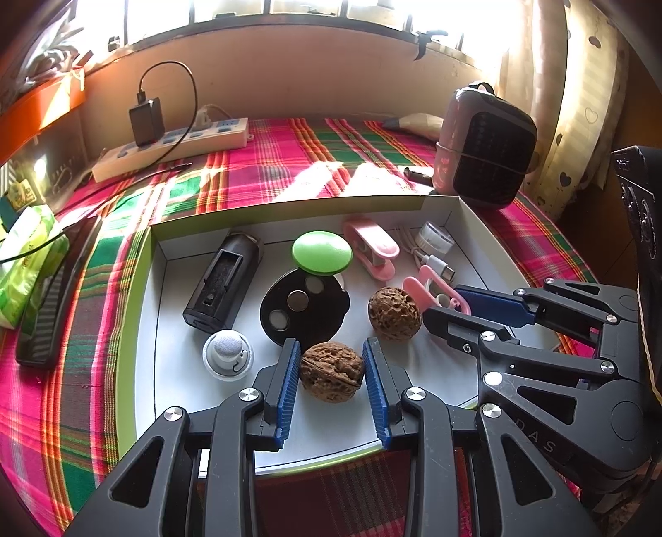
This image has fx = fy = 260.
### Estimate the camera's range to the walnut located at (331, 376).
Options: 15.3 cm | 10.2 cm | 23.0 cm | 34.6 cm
10.2 cm

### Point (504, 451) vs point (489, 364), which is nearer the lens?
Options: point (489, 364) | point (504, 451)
point (504, 451)

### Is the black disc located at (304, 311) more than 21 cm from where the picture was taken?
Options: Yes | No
No

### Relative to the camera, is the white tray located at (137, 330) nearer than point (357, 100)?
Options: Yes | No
Yes

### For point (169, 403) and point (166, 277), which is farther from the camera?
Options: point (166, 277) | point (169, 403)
point (166, 277)

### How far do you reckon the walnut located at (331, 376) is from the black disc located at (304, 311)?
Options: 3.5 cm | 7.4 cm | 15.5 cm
3.5 cm

